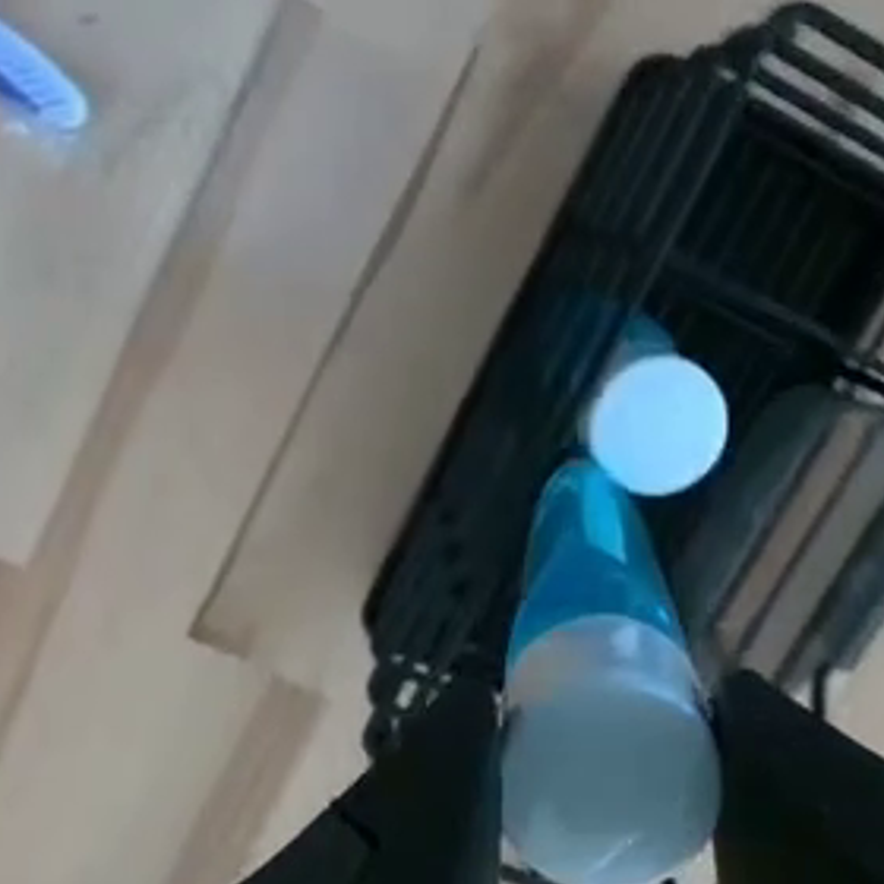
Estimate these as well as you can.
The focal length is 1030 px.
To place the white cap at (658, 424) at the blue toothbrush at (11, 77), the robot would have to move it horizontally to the left in the image.
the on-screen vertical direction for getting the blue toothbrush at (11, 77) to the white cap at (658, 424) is down
